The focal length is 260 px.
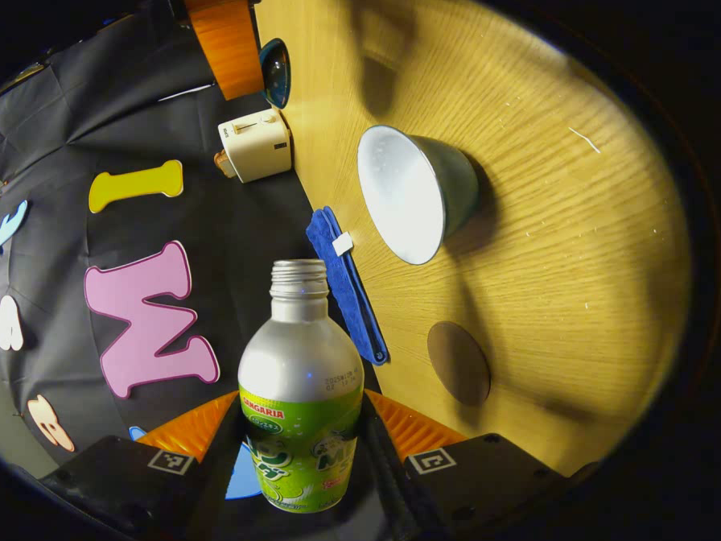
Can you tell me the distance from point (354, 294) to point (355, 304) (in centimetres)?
2.5

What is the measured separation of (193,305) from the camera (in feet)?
1.501

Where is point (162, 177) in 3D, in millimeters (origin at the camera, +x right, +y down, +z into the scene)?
(-533, -315, 523)

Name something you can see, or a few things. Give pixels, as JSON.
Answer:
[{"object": "teacup", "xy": [414, 193]}, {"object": "tipped water bottle", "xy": [300, 388]}]

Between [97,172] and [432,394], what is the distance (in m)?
1.048

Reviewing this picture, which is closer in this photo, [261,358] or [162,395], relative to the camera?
[261,358]

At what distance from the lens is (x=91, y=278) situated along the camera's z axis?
1.180 ft

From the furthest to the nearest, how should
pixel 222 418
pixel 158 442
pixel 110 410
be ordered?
pixel 110 410 → pixel 222 418 → pixel 158 442

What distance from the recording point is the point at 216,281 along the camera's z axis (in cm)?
49.8

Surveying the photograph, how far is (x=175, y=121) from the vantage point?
517 millimetres

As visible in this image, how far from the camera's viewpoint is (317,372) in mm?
96

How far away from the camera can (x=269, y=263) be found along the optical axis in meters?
0.561

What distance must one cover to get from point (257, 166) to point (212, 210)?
17.8 cm

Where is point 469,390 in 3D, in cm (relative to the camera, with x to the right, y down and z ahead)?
(11.8, 13.1, 21.9)

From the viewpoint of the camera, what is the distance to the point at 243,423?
0.333ft

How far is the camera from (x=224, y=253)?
52.8 cm

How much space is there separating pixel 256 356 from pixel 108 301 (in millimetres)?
580

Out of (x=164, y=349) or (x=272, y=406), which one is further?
(x=164, y=349)
